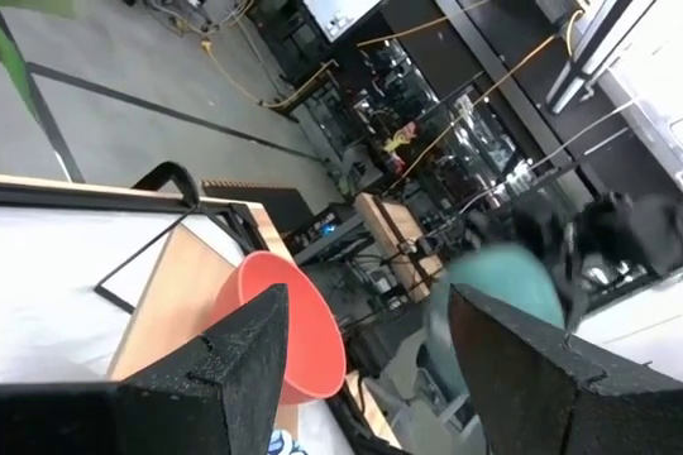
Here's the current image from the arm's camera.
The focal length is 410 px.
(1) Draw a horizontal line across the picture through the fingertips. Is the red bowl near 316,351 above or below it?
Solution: below
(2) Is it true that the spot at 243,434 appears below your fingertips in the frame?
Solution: yep
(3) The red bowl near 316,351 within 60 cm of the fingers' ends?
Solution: yep
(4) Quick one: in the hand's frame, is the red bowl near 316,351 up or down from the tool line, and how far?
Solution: 21.6 cm down
